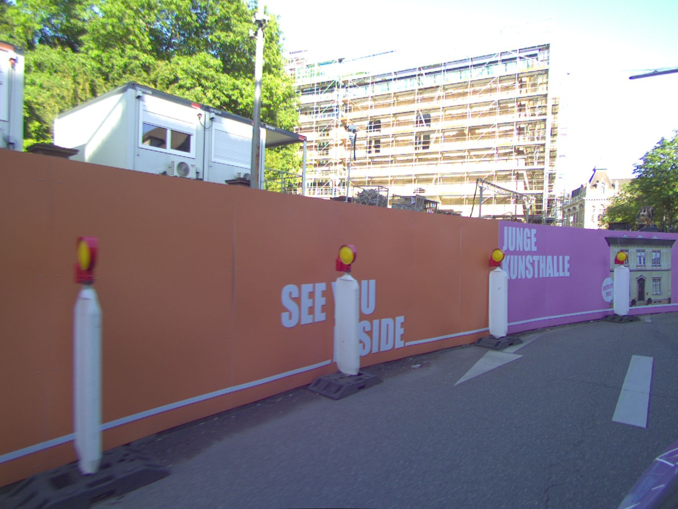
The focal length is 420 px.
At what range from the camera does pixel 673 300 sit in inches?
431

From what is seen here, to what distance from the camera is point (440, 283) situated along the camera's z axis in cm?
624

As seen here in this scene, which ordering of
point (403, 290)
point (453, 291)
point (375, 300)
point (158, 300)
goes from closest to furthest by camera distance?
1. point (158, 300)
2. point (375, 300)
3. point (403, 290)
4. point (453, 291)

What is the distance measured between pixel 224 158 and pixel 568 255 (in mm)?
10778

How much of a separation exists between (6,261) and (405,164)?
42.5 m

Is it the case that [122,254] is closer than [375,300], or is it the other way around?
[122,254]

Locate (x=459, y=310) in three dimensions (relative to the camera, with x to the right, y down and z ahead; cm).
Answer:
(187, 83, 655)

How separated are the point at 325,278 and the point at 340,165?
42.4m

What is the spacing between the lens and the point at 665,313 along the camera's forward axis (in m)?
10.3

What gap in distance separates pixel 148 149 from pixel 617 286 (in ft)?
42.0

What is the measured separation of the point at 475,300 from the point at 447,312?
0.78m

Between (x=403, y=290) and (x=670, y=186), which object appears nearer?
(x=403, y=290)

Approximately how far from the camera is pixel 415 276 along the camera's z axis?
5909 mm

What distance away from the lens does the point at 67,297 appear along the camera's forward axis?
9.01 feet

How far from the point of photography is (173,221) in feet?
11.1

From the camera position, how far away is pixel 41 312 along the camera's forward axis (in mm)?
2643

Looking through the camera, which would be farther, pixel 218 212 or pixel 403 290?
pixel 403 290

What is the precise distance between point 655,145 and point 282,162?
35.4 meters

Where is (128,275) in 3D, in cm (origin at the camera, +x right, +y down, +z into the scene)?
(-157, 15, 310)

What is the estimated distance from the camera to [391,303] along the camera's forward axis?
5550 millimetres

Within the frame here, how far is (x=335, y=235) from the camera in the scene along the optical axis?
15.9 feet

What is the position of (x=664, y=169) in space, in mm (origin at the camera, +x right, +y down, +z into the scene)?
(28491, -7118, 37271)

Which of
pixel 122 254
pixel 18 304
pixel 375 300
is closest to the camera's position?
pixel 18 304
